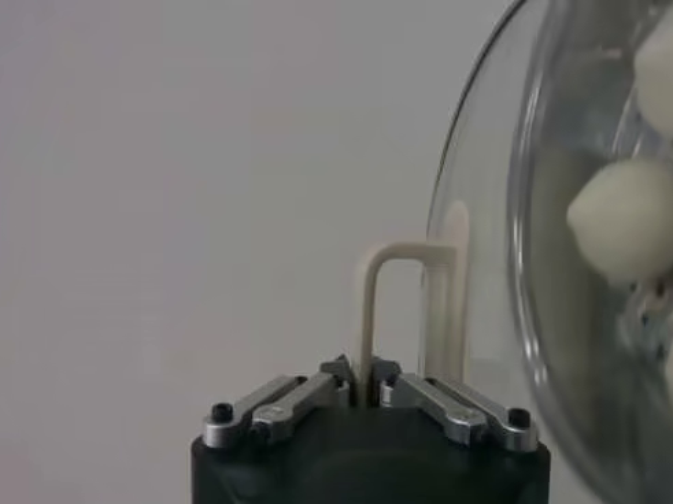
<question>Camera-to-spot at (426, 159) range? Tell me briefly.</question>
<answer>529 millimetres, roughly.</answer>
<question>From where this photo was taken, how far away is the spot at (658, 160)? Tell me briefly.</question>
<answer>Its depth is about 263 millimetres.</answer>
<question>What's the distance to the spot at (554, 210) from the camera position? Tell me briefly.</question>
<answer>311 millimetres.</answer>
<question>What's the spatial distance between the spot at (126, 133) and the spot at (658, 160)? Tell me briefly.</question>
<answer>Around 523 millimetres, point to point.</answer>
